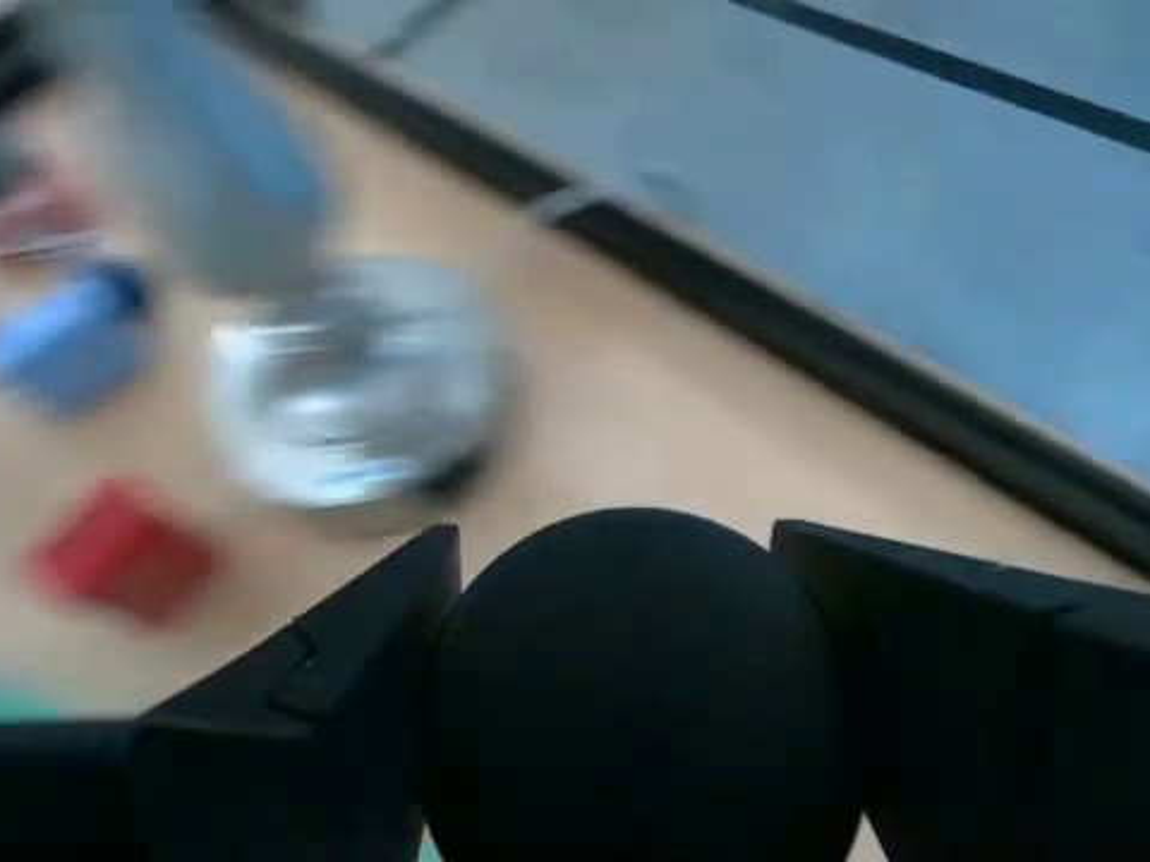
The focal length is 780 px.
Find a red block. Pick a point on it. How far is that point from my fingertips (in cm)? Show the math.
Where the fingertips would meet: pixel (629, 561), depth: about 10.9 cm
Red block: pixel (128, 561), depth: about 28.4 cm
Ahead = object depth - fingertip depth = 28.4 - 10.9 = 17.5 cm
Right of the fingertips: about -16.7 cm
Down from the fingertips: about 3.0 cm
Total distance = sqrt(ahead^2 + right^2 + down^2) = sqrt(17.5^2 + (-16.7)^2 + 3.0^2) = 24.4 cm
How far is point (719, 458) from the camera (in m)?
0.321
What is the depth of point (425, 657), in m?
0.083
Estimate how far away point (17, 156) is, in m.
0.489
